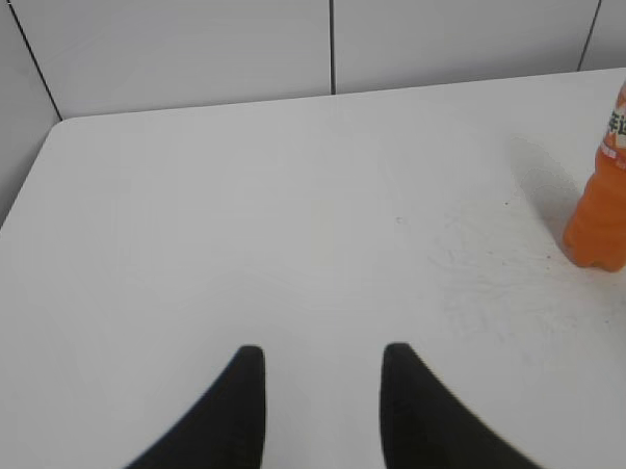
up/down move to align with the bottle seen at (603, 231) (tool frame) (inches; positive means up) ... -3.4
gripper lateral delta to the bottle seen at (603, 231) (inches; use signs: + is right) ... 10.0
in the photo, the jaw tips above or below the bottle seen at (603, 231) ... below
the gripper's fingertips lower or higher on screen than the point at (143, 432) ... higher
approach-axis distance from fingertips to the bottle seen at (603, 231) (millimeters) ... 329
